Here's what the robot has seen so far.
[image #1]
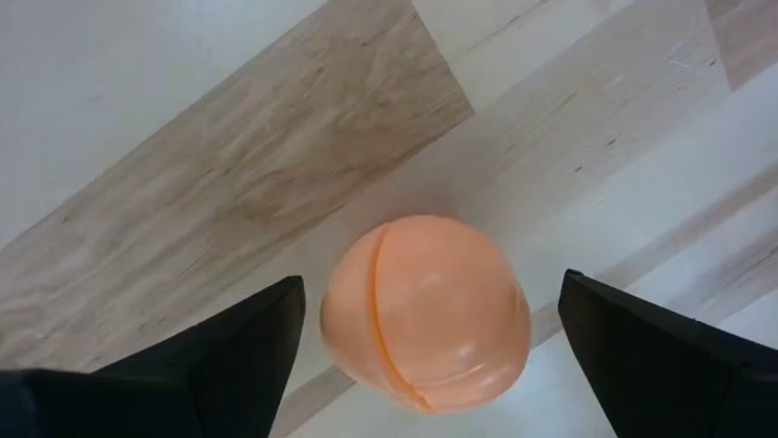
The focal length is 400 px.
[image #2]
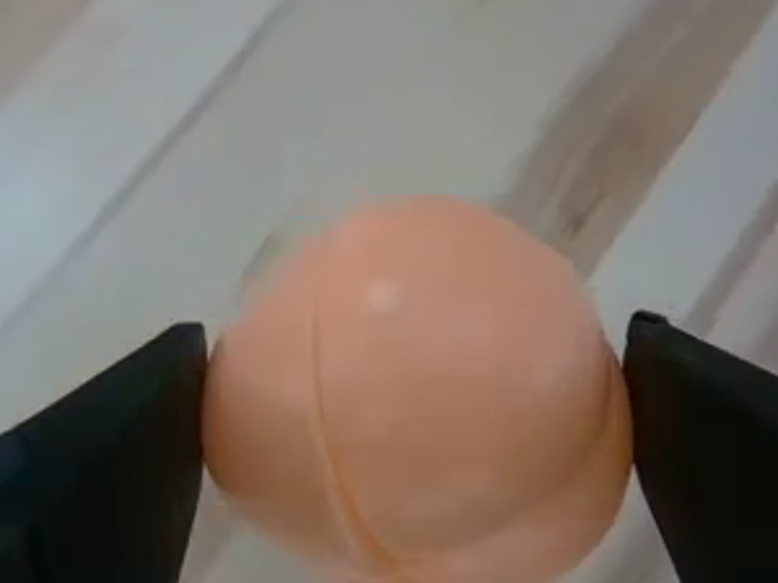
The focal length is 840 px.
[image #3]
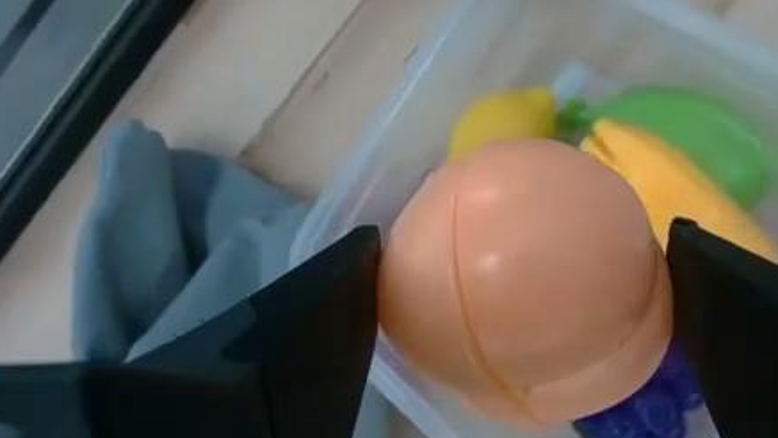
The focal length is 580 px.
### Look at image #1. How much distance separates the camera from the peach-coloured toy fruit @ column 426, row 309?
Approx. 86 mm

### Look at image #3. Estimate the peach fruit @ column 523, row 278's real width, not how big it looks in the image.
Approx. 50 mm

